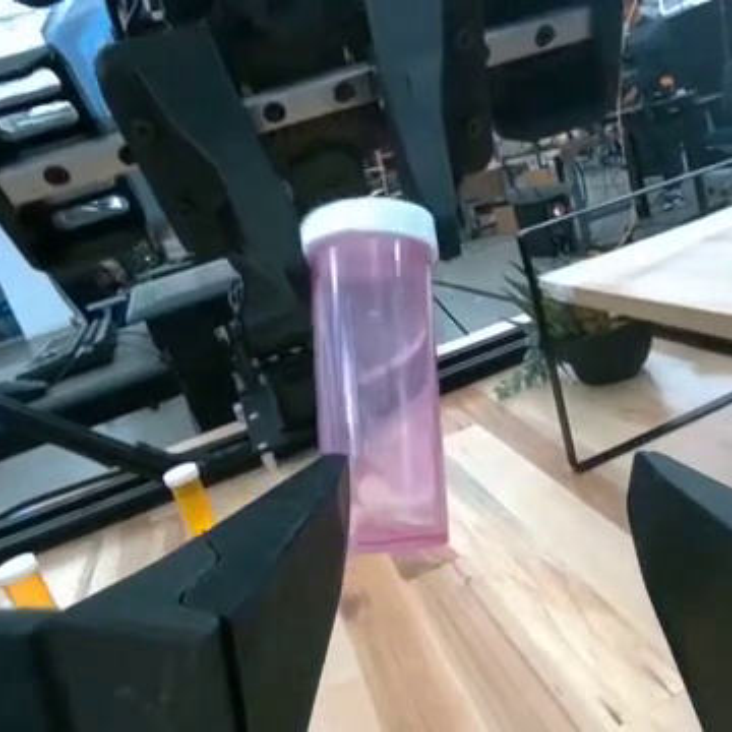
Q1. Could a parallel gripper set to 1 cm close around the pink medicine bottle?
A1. no

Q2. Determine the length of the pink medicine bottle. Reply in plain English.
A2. I'd say 6.3 cm.

